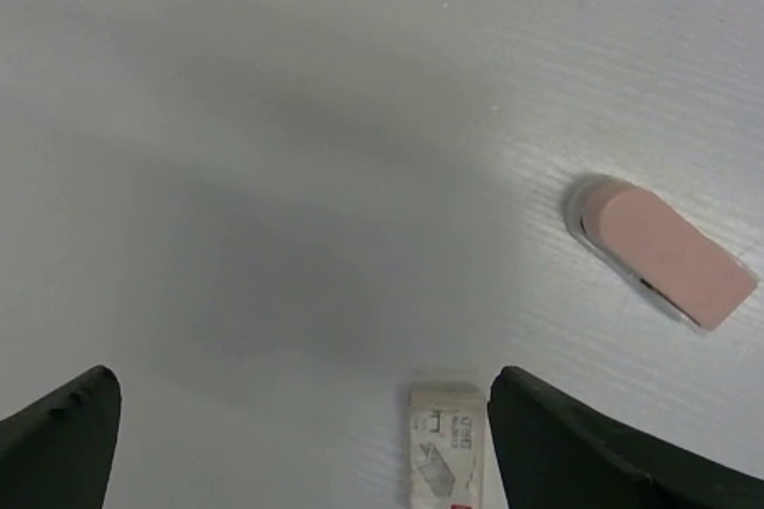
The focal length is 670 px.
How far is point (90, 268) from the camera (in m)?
0.291
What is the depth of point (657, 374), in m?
0.253
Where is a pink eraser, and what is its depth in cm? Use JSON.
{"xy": [627, 221], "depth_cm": 21.0}
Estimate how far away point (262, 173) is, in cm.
26.9
